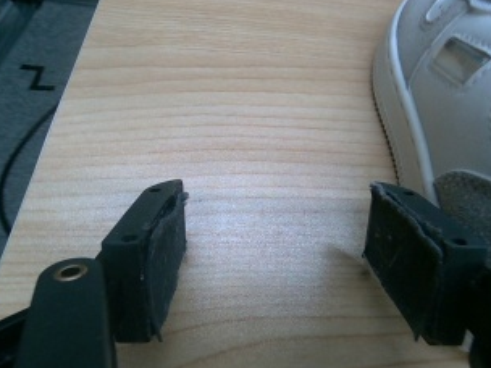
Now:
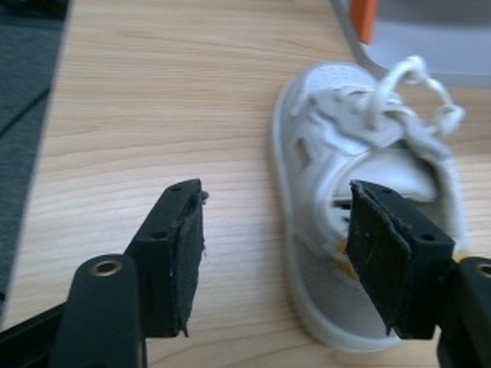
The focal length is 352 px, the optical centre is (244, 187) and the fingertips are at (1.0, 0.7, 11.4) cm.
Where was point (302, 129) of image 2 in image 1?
[453, 29]
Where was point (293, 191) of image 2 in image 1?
[431, 119]
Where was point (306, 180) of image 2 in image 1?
[476, 90]
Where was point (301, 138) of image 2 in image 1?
[451, 39]
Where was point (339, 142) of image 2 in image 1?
out of view
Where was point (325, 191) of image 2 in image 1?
out of view
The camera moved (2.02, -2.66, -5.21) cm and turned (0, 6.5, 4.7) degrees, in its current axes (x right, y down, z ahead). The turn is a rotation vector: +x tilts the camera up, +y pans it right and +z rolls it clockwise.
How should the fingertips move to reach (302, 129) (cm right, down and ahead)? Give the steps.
Same point in image 1: (453, 29)
Lens distortion: small
With the camera's turn undone = (453, 29) rotated by (0, -6.5, -4.7) degrees = (390, 24)
Shift in y = 24 − 129 = -105 px
Pixels from centre = 24 − 187 = -163 px
Depth = (focal length × move down − pixels from centre × move ahead) ÷ shift = (352 × (-2.66) − (-163) × (-5.21)) ÷ (-105) = (-936.32 − 849.23) ÷ (-105) = -1785.55 ÷ (-105) = 17.0 cm
Right of the camera = (x − centre x) × depth ÷ focal length = (302 − 244) × 17.0 ÷ 352 = 2.8 cm
Down from the camera = (y − centre y) × depth ÷ focal length = (129 − 187) × 17.0 ÷ 352 = -2.8 cm
Offset = (right, down, depth) − fingertips = (2.8, -2.8, 17.0) − (1.0, 0.7, 11.4) = (1.8, -3.5, 5.6) cm
Between the fingers? no
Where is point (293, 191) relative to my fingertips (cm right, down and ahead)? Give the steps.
Same point in image 1: (431, 119)
Lens distortion: small
With the camera's turn undone = (431, 119) rotated by (0, -6.5, -4.7) degrees = (377, 110)
Shift in x = 377 − 293 = 84 px
Pixels from centre = 377 − 244 = 133 px
Depth = (focal length × move right − pixels from centre × move ahead) ÷ shift = (352 × 2.02 − 133 × (-5.21)) ÷ 84 = (711.04 − (-692.93)) ÷ 84 = 1403.97 ÷ 84 = 16.7 cm
Right of the camera = (x − centre x) × depth ÷ focal length = (293 − 244) × 16.7 ÷ 352 = 2.3 cm
Down from the camera = (y − centre y) × depth ÷ focal length = (191 − 187) × 16.7 ÷ 352 = 0.2 cm
Offset = (right, down, depth) − fingertips = (2.3, 0.2, 16.7) − (1.0, 0.7, 11.4) = (1.3, -0.5, 5.3) cm
Between the fingers? no
